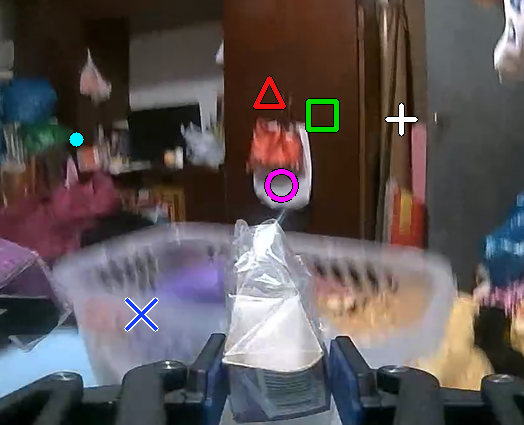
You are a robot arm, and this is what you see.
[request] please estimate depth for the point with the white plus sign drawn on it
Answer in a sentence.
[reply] From where the picture was taken, the point with the white plus sign drawn on it is about 8.7 ft away.
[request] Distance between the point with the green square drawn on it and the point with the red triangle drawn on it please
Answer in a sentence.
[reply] The 3D distance between the point with the green square drawn on it and the point with the red triangle drawn on it comes to 1.1 ft.
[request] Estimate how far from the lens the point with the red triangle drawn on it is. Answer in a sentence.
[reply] The distance between the lens and the point with the red triangle drawn on it is 8.5 ft.
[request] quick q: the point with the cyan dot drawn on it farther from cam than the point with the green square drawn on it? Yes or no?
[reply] Yes
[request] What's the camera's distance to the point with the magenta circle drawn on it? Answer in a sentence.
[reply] The depth at the point with the magenta circle drawn on it is 8.5 ft.
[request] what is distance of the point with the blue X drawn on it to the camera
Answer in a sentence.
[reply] The depth at the point with the blue X drawn on it is 1.0 ft.
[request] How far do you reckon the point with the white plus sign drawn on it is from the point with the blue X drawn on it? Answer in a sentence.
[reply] The actual distance between the point with the white plus sign drawn on it and the point with the blue X drawn on it is close to 8.5 ft.
